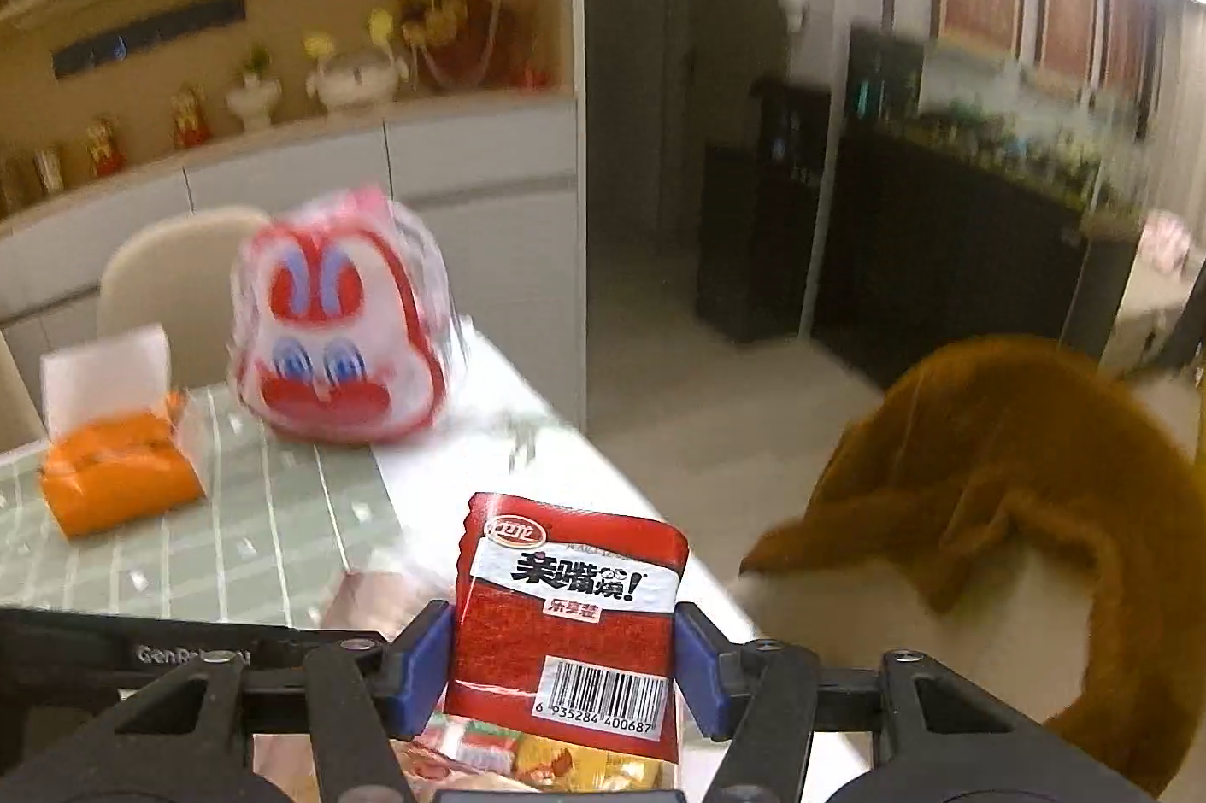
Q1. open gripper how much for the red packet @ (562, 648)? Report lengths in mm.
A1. Something like 45 millimetres.

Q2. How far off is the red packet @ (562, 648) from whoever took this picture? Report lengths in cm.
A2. Looks like 12.5 centimetres.

